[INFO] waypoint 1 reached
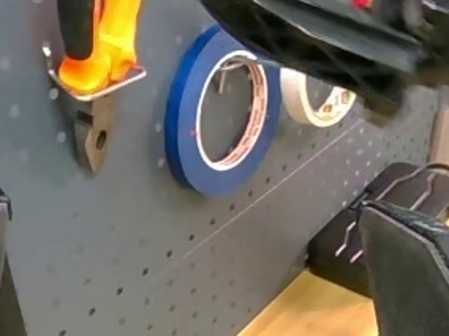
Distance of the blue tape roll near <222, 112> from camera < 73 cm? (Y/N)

Y

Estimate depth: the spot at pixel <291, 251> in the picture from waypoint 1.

58.8 cm

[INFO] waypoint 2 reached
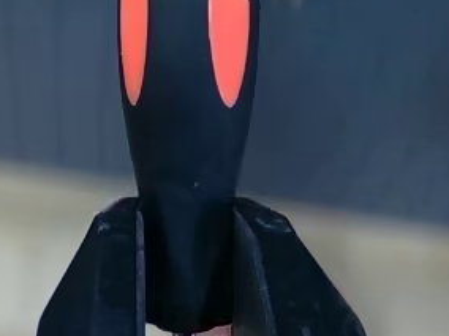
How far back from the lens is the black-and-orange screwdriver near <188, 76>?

10.8 cm

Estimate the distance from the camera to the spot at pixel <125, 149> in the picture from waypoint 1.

36.3 cm

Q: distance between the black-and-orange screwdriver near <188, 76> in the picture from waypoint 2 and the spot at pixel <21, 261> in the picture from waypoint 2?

27.5 cm

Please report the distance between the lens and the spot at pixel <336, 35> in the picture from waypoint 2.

28.0 cm

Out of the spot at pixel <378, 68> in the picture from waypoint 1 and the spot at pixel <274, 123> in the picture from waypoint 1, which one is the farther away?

The spot at pixel <274, 123> in the picture from waypoint 1

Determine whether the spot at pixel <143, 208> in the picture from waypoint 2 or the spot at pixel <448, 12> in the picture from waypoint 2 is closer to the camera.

The spot at pixel <143, 208> in the picture from waypoint 2

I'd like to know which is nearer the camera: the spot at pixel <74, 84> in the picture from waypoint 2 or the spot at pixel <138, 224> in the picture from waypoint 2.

The spot at pixel <138, 224> in the picture from waypoint 2

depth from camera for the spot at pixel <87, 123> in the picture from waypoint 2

32.3 cm

